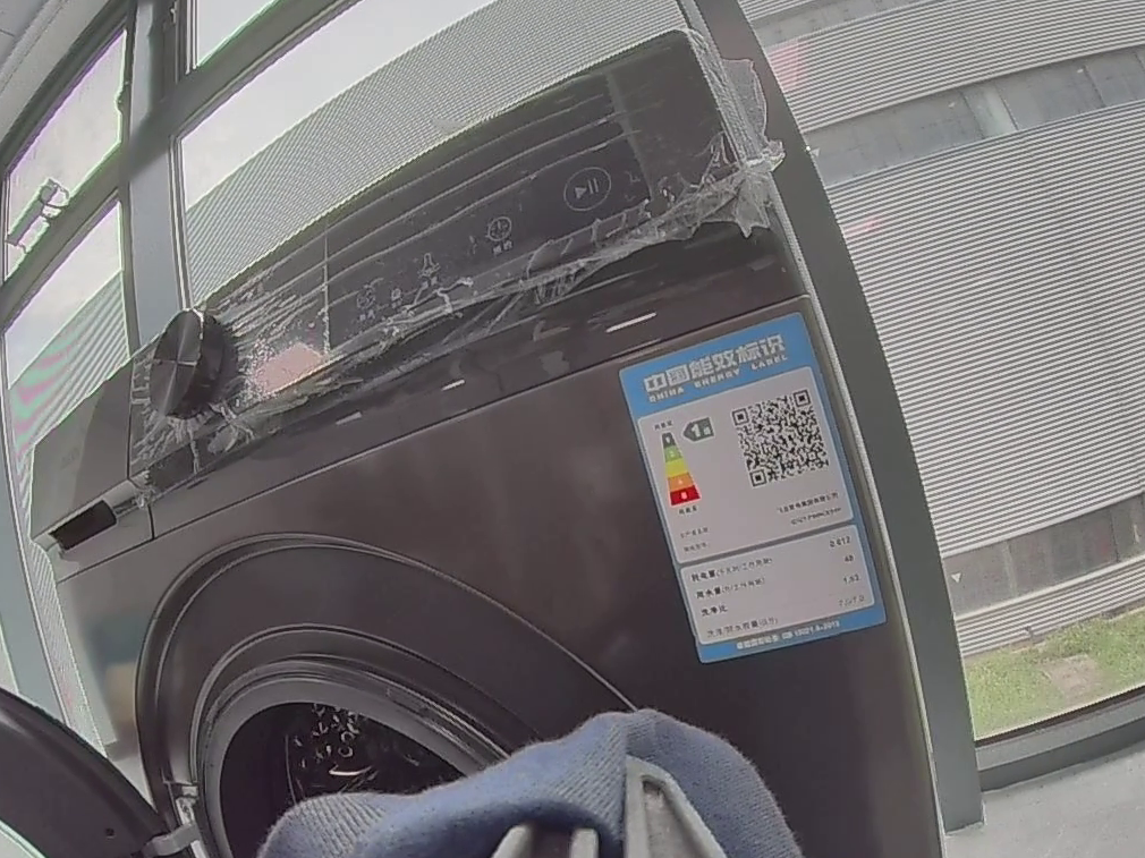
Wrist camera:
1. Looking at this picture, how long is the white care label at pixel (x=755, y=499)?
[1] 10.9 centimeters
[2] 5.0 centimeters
1
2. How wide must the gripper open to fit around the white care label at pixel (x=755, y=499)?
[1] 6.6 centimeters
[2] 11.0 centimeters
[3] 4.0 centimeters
1
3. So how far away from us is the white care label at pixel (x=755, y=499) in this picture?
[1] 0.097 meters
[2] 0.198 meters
2
